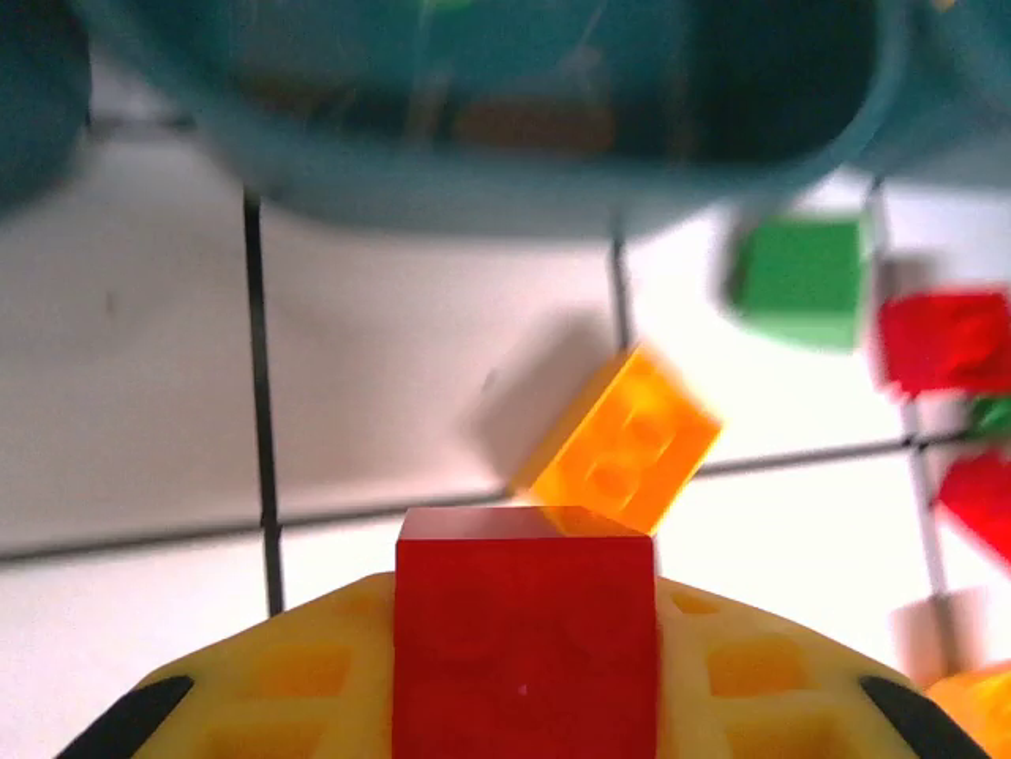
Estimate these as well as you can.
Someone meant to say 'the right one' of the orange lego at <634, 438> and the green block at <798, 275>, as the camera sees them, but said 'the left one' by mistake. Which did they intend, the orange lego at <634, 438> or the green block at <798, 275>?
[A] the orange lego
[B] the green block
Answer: [B] the green block
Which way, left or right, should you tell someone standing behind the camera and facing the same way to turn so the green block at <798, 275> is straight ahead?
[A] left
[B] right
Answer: [B] right
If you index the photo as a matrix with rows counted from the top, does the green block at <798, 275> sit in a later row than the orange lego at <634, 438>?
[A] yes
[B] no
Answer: [B] no
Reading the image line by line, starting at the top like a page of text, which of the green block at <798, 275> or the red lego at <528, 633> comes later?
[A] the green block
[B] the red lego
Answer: [B] the red lego
